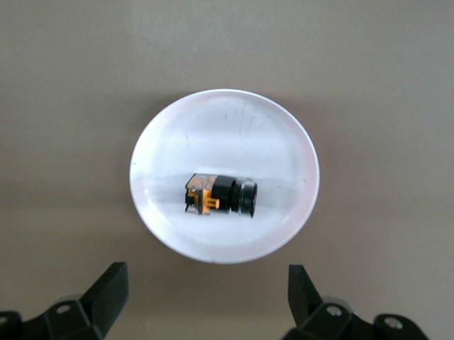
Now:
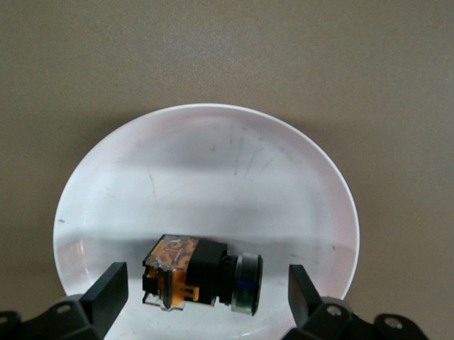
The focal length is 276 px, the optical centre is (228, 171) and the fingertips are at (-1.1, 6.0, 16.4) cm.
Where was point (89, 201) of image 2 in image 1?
[149, 152]
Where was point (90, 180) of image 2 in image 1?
[150, 138]
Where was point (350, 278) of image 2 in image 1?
[314, 198]
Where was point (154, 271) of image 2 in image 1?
[192, 191]
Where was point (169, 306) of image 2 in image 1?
[201, 212]
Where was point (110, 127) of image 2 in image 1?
[160, 106]
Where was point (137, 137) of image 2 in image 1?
[177, 111]
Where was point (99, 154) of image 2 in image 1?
[156, 122]
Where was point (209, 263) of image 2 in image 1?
[225, 186]
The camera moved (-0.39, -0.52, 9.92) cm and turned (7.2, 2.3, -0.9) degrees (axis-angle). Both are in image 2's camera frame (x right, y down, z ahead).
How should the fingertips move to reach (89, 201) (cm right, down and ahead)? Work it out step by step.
Match in image 1: (149, 152)
Lens distortion: small
With the camera's turn undone = (149, 152) rotated by (-7.2, -2.3, 0.9) degrees = (137, 185)
Parallax in x = 137 - 89 = 48 px
Pixels from centre = 137 - 228 = -91 px
Depth = (focal length * move right - pixels from centre * move ahead) / parallax = (276 * (-0.39) - (-91) * 9.92) / 48 = (-107.64 - (-902.72)) / 48 = 795.08 / 48 = 16.6 cm
Right of the camera = (x - centre x) * depth / focal length = (89 - 228) * 16.6 / 276 = -8.4 cm
Down from the camera = (y - centre y) * depth / focal length = (201 - 171) * 16.6 / 276 = 1.8 cm
Offset = (right, down, depth) - fingertips = (-8.4, 1.8, 16.6) - (-1.1, 6.0, 16.4) = (-7.3, -4.2, 0.2) cm
Would closing now pinch that exact spot? no
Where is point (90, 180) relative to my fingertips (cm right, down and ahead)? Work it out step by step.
Match in image 1: (150, 138)
Lens distortion: small
With the camera's turn undone = (150, 138) rotated by (-7.2, -2.3, 0.9) degrees = (139, 171)
Parallax in x = 139 - 90 = 49 px
Pixels from centre = 139 - 228 = -89 px
Depth = (focal length * move right - pixels from centre * move ahead) / parallax = (276 * (-0.39) - (-89) * 9.92) / 49 = (-107.64 - (-882.88)) / 49 = 775.24 / 49 = 15.8 cm
Right of the camera = (x - centre x) * depth / focal length = (90 - 228) * 15.8 / 276 = -7.9 cm
Down from the camera = (y - centre y) * depth / focal length = (180 - 171) * 15.8 / 276 = 0.5 cm
Offset = (right, down, depth) - fingertips = (-7.9, 0.5, 15.8) - (-1.1, 6.0, 16.4) = (-6.8, -5.5, -0.6) cm
Would closing now pinch that exact spot? no
